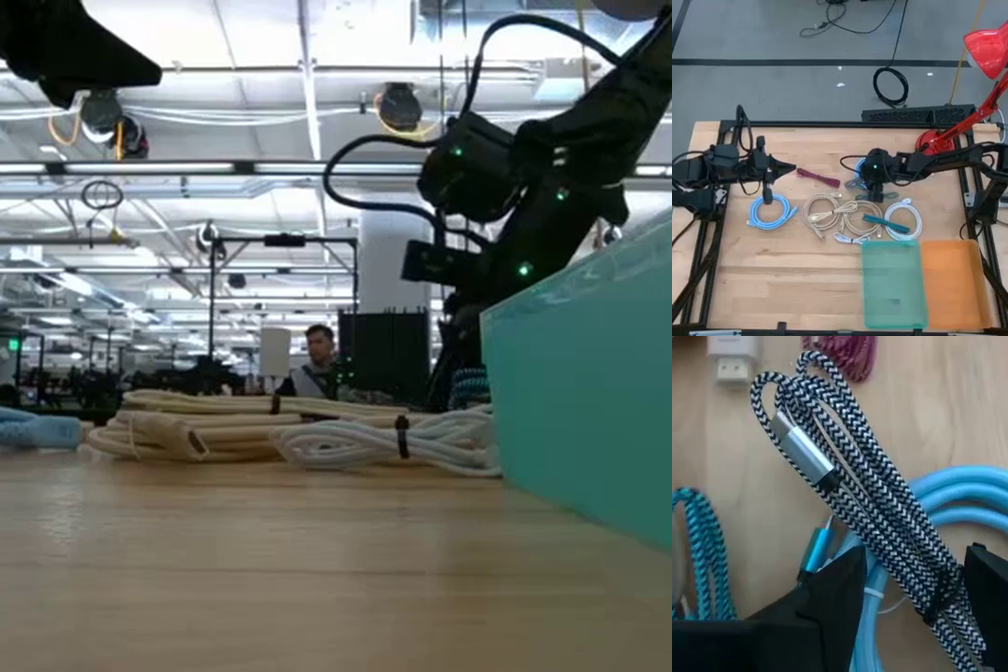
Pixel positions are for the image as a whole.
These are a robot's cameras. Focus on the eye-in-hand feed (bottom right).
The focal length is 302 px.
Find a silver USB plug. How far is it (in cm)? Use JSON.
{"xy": [803, 453], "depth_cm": 8.7}
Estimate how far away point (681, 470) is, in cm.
10.9
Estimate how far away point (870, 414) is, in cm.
12.9
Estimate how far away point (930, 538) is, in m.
0.098
